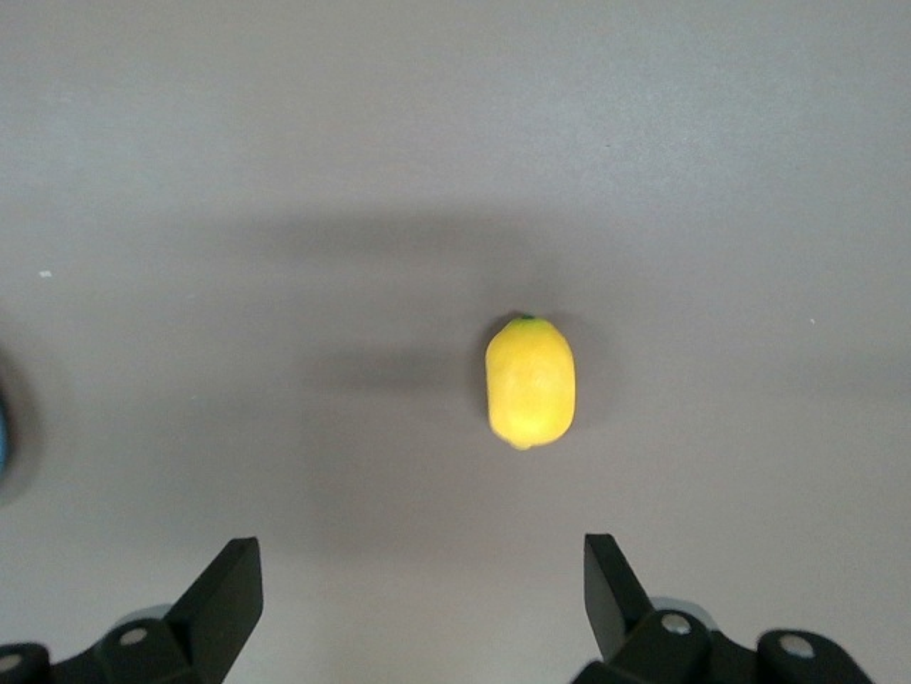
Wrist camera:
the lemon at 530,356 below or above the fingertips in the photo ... above
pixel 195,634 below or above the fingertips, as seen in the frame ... below
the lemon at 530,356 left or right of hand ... right
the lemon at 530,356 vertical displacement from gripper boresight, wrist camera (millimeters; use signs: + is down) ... -29
